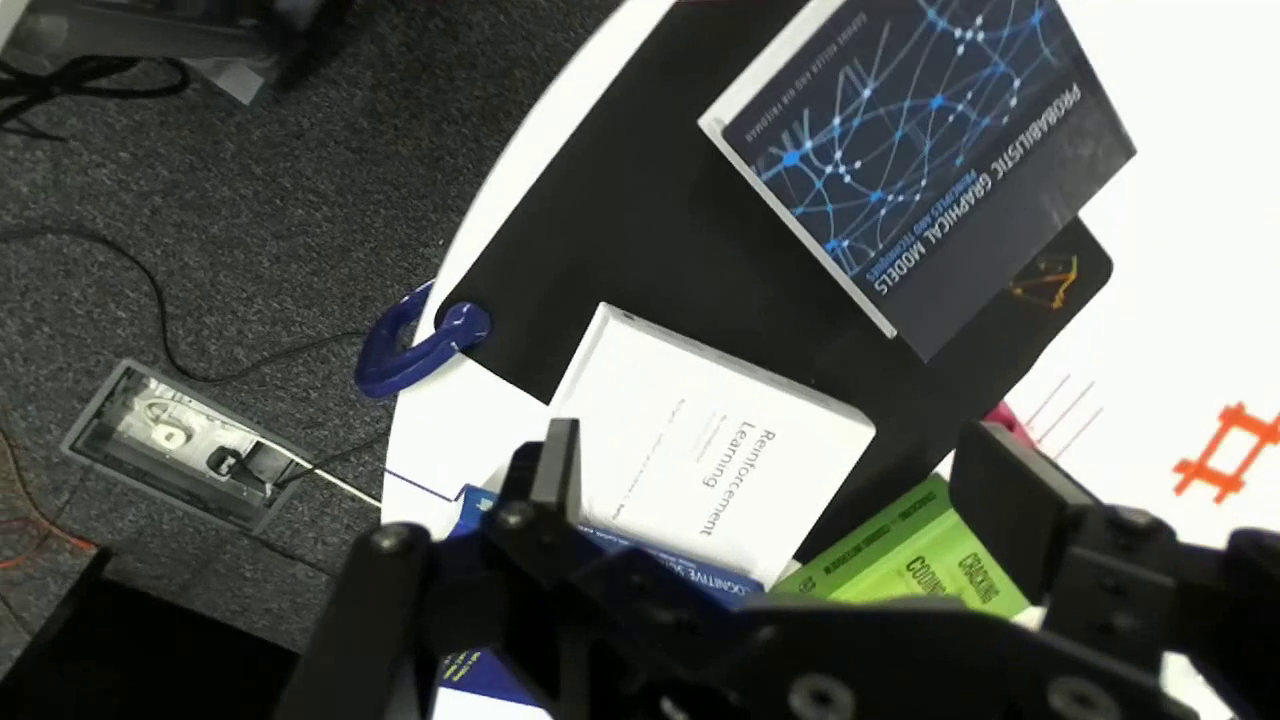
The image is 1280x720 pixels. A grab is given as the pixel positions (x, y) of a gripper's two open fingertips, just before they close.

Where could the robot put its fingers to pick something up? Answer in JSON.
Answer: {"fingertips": [[406, 326], [441, 375]]}

